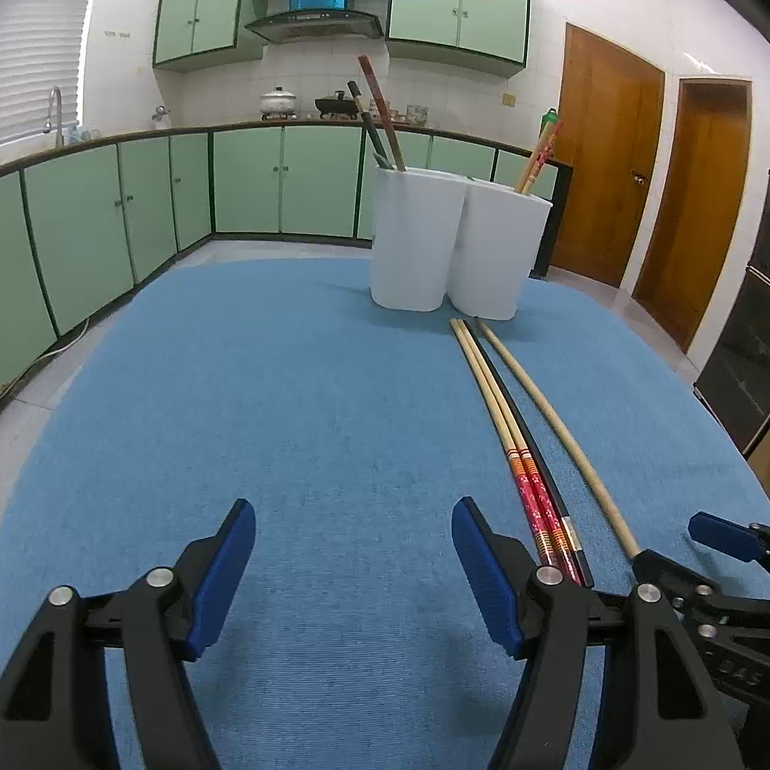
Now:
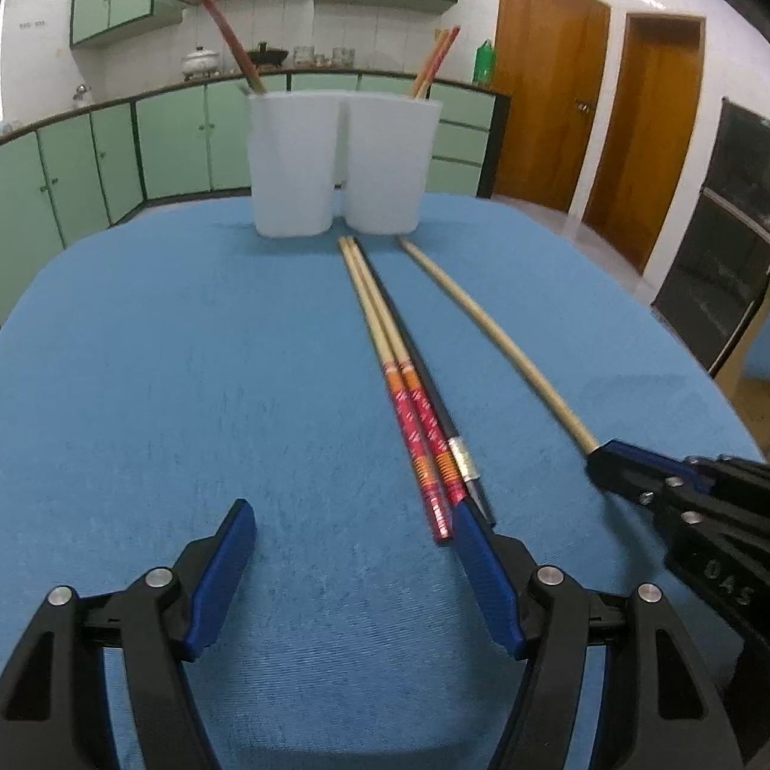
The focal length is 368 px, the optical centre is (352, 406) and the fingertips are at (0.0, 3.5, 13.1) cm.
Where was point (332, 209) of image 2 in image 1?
[444, 289]
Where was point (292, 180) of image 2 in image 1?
[416, 258]
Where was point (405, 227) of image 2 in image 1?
[505, 314]
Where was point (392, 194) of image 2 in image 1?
[497, 282]
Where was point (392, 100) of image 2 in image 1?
[509, 194]
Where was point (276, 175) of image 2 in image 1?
[402, 251]
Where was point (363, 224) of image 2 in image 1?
[467, 306]
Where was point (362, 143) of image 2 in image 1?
[478, 230]
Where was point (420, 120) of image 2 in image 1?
[531, 217]
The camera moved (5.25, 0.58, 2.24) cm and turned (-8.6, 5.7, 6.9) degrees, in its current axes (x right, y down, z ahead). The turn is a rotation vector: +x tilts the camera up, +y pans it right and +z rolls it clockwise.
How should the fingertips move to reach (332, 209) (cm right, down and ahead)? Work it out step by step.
In image 1: (444, 289)
Lens distortion: too large to triangulate
Depth ≈ 27.4 cm
Right of the camera ≈ -1.7 cm
Down from the camera ≈ -16.4 cm
Offset = (right, down, depth) - fingertips = (-1.7, -16.4, 27.4) - (0.0, 3.5, 13.1) = (-1.7, -19.9, 14.3) cm
Between the fingers? no
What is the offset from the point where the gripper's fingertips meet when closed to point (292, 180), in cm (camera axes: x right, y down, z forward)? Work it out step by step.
In image 1: (416, 258)
Lens distortion: too large to triangulate
Depth ≈ 23.5 cm
Right of the camera ≈ -4.5 cm
Down from the camera ≈ -16.9 cm
Offset = (right, down, depth) - fingertips = (-4.5, -16.9, 23.5) - (0.0, 3.5, 13.1) = (-4.5, -20.4, 10.4) cm
Between the fingers? no
